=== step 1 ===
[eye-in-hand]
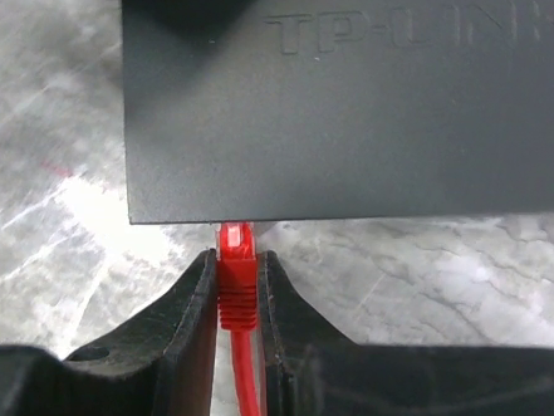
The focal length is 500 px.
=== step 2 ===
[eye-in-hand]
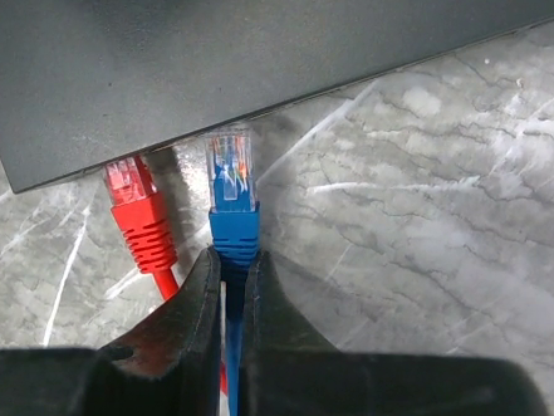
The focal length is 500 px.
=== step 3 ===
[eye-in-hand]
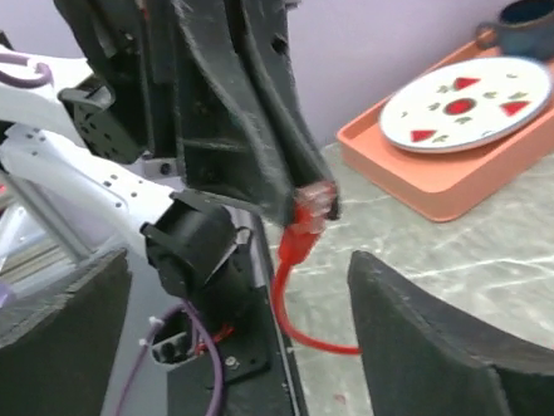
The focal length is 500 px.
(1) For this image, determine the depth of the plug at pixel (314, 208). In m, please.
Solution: 0.168 metres
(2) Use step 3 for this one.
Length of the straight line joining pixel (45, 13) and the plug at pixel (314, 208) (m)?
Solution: 0.593 metres
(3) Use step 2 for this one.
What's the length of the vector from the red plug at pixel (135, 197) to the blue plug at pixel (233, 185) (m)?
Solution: 0.029 metres
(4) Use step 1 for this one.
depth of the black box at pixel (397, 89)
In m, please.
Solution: 0.130 metres
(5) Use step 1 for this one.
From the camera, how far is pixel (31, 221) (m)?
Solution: 0.162 metres
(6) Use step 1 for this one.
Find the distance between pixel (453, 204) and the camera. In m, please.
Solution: 0.132 metres
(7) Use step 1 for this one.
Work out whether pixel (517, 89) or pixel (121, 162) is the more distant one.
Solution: pixel (121, 162)
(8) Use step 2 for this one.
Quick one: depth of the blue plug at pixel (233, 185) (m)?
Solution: 0.132 metres
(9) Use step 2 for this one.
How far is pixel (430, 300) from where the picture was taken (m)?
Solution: 0.147 metres
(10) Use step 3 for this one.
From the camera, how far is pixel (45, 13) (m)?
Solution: 0.610 metres
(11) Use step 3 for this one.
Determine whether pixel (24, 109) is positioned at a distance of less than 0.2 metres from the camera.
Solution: no
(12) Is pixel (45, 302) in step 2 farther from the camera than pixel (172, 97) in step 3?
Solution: no
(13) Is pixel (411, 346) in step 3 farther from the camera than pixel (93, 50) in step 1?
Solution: no
